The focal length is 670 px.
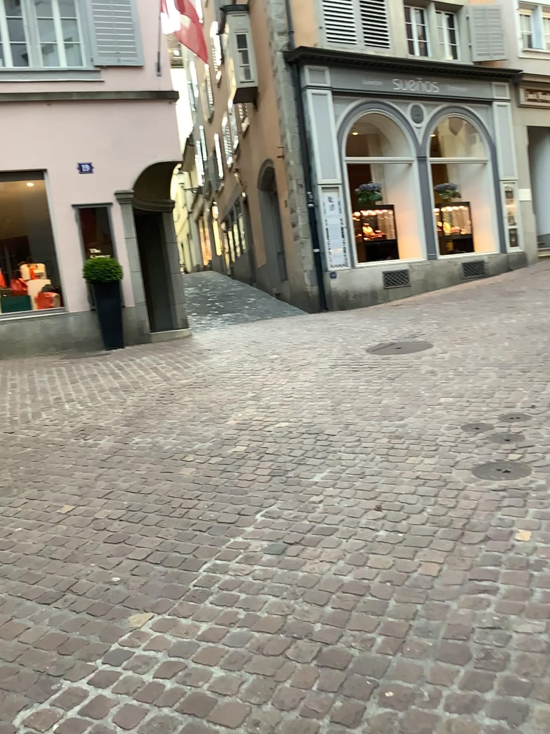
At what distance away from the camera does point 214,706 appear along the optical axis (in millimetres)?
1978

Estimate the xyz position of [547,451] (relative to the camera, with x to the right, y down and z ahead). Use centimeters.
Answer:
(149, 46, 367)

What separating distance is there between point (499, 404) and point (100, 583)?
3.02 m

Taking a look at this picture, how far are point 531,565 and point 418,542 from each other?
47 cm

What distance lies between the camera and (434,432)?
4233 mm

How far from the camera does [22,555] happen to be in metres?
3.17

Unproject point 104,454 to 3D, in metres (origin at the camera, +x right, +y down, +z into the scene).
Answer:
(-1.17, 0.60, 4.59)

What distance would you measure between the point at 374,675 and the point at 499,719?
392 millimetres

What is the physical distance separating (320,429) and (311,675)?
8.47 feet

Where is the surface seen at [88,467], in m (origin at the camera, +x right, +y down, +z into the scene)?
(-1.21, 0.65, 4.36)

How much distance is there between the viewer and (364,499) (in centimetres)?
334

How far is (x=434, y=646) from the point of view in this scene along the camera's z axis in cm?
210

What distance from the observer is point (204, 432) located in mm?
4817

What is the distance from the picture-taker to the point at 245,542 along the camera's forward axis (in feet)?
9.93

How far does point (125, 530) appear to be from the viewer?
332 centimetres

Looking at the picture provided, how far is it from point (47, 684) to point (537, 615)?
5.28 ft

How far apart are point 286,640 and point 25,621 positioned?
106cm

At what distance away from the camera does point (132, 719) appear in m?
1.98
